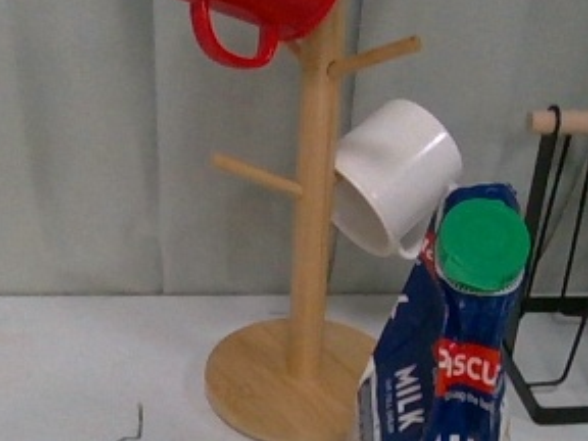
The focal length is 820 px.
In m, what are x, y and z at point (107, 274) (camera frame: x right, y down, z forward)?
(-0.138, 0.040, 0.594)

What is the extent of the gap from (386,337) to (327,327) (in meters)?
0.201

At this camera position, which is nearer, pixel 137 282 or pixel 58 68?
pixel 58 68

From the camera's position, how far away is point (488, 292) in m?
0.267

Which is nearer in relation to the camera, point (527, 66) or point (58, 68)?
point (58, 68)

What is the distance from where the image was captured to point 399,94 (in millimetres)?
524

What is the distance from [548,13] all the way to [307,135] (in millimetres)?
192

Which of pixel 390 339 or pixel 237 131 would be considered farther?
pixel 237 131

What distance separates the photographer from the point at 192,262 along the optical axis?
0.590 meters

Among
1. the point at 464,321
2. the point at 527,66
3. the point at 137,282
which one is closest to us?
the point at 464,321

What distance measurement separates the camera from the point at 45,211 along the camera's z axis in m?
0.553

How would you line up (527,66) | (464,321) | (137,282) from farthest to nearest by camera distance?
(137,282) → (527,66) → (464,321)

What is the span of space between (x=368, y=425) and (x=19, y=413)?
9.97 inches

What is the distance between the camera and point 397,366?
0.337m

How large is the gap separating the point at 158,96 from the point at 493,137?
221 millimetres

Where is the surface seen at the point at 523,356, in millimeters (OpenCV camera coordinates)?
(158, 94, 566)

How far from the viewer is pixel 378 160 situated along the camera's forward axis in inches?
18.03

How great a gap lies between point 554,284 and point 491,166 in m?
0.112

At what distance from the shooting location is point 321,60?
0.416 meters

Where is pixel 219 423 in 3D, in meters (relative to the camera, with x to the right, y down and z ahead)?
(-0.046, 0.124, 0.489)

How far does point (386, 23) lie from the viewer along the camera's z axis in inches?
19.52

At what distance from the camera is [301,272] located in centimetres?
47.3

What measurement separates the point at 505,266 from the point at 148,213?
0.341 meters
